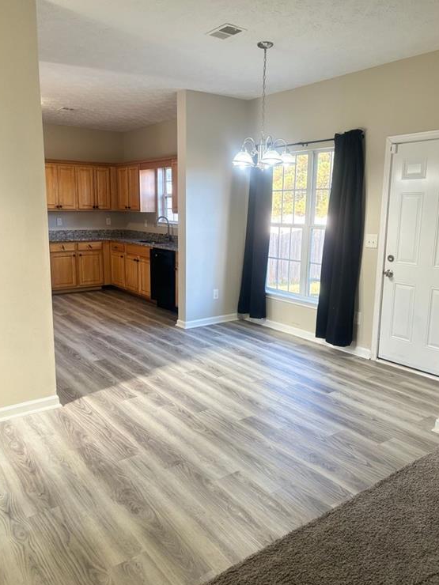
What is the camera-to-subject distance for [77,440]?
9.77 feet

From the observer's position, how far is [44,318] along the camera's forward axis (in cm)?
330

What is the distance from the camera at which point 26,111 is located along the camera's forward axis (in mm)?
3014

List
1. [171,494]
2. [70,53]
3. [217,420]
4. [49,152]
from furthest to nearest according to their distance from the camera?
[49,152] → [70,53] → [217,420] → [171,494]

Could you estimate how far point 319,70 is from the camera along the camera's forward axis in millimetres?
4404

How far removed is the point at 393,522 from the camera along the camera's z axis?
2.26 metres

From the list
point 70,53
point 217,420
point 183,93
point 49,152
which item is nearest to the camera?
point 217,420

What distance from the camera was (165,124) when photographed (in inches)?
281

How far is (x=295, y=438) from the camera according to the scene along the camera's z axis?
305 centimetres

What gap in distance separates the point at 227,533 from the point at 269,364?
2341 mm

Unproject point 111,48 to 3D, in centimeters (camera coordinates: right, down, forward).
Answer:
(-92, -208, 385)

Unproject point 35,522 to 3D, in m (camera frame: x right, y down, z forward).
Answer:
(-0.90, 1.13, 2.22)

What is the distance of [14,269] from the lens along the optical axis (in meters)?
3.11

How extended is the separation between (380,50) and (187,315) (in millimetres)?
3460

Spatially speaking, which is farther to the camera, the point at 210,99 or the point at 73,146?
the point at 73,146

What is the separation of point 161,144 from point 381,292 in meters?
4.48

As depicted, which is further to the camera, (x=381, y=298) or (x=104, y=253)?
(x=104, y=253)

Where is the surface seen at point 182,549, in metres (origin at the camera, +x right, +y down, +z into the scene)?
(-0.17, 1.17, 2.06)

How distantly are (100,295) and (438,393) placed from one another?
5548 millimetres

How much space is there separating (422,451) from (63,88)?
509 centimetres

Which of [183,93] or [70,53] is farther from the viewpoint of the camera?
[183,93]

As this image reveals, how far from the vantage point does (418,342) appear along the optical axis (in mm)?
4199

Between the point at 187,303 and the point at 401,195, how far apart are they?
8.96 feet
